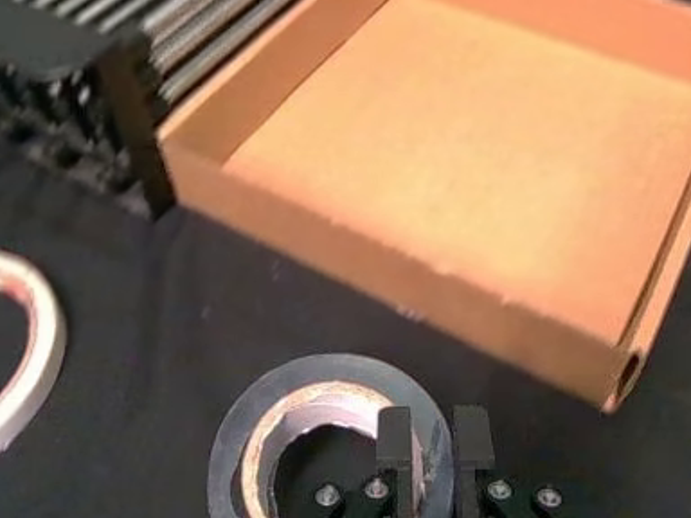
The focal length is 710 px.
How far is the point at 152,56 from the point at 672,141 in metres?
0.234

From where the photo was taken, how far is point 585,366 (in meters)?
0.231

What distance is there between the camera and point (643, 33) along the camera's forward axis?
0.343 metres

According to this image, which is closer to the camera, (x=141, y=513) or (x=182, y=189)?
(x=141, y=513)

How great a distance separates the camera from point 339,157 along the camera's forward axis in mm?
325

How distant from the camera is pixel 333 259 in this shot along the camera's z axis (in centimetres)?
27.5

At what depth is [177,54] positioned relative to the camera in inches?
11.11

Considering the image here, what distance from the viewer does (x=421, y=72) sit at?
360 mm

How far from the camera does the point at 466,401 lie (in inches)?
9.84

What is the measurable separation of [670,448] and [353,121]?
0.652ft

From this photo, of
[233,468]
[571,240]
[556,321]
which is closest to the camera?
[233,468]

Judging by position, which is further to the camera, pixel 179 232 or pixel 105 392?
pixel 179 232

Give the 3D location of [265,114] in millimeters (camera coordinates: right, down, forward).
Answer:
(-38, -69, 338)

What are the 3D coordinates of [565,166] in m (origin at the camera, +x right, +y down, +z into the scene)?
(0.101, -0.042, 0.314)

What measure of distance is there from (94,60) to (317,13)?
0.443 feet

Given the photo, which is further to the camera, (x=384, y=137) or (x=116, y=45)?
(x=384, y=137)

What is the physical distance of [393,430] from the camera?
0.552 feet

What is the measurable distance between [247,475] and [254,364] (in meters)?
0.081

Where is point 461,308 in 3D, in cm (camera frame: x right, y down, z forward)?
(4.1, 1.7, 24.8)

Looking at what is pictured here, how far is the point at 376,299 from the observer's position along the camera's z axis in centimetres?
27.8

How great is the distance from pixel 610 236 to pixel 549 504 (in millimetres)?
168

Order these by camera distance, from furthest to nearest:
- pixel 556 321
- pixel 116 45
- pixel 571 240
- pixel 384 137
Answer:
1. pixel 384 137
2. pixel 571 240
3. pixel 116 45
4. pixel 556 321

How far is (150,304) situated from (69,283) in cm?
3.6
